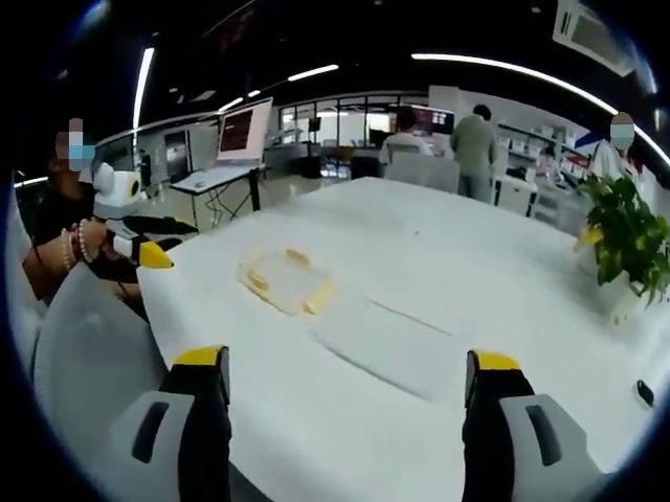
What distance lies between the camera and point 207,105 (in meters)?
4.198

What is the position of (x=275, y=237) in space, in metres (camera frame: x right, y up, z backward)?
(-0.169, 0.041, -0.532)

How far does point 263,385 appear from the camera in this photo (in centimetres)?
21.1

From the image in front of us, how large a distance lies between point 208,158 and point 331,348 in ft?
19.920

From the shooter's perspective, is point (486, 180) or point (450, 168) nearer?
point (450, 168)

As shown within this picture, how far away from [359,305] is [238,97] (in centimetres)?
643.1

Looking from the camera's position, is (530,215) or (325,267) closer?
(325,267)

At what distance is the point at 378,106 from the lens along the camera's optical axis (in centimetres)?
457.3

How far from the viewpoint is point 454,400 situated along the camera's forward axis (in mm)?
190

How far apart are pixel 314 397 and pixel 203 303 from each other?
0.250 m

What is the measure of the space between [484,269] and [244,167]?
773 mm

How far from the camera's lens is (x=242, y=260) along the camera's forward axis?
1.446ft

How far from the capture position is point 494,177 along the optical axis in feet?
6.898

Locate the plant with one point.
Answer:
[628, 235]

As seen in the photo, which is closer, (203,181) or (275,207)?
(203,181)

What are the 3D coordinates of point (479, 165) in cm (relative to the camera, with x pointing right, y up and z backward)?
(146.2, 95.4, -192.7)

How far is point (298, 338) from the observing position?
27.7 cm

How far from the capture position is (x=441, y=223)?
2.107 feet
